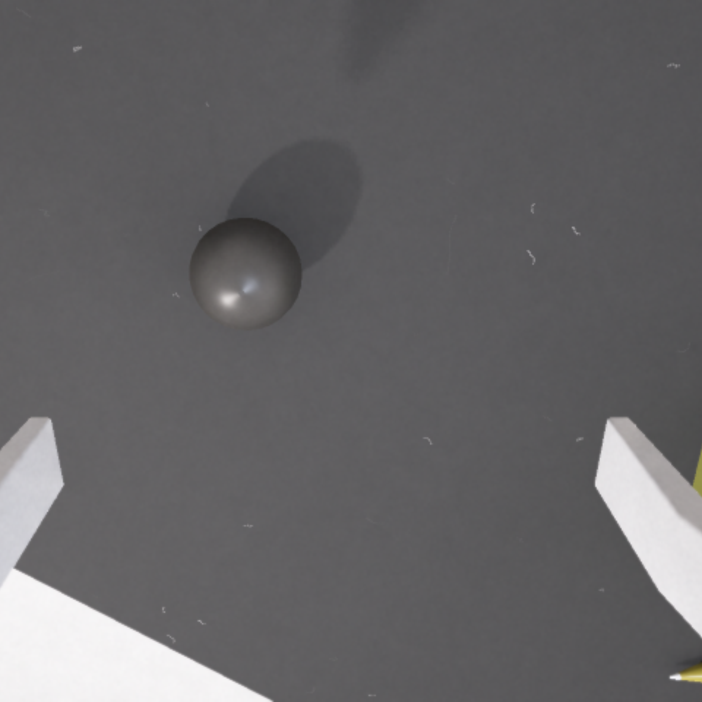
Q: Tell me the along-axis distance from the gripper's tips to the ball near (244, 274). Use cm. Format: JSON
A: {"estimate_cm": 4.8}
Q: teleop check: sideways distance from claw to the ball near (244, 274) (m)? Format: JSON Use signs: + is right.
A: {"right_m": -0.020}
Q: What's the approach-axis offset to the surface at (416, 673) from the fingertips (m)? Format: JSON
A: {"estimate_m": 0.079}
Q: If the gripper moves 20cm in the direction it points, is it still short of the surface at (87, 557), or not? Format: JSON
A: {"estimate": false}
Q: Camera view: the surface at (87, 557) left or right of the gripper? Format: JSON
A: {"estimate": "left"}
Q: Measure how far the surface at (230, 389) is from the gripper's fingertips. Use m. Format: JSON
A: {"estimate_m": 0.086}
